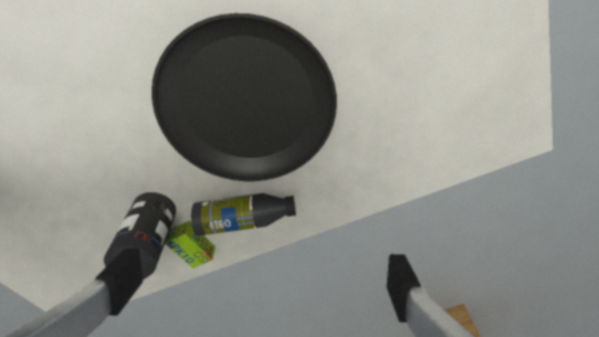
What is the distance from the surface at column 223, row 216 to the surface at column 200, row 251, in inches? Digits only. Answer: 4.0
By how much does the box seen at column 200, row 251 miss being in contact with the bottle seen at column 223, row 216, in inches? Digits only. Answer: 0.8
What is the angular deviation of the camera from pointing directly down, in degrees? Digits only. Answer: 36
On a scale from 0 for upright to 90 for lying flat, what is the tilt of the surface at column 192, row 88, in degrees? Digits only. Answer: 90
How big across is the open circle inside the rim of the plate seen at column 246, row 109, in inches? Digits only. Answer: 8.5
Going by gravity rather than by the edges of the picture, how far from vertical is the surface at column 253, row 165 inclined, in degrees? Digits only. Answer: 60
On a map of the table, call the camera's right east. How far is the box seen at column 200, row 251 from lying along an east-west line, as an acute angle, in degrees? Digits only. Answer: 62
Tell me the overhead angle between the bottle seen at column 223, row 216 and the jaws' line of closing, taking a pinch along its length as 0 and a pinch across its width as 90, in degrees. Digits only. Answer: 8
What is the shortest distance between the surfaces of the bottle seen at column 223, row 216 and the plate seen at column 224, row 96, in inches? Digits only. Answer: 1.0
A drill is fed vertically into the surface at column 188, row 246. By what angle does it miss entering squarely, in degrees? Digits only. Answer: 1
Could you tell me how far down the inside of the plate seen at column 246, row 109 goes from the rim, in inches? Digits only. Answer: 0.7
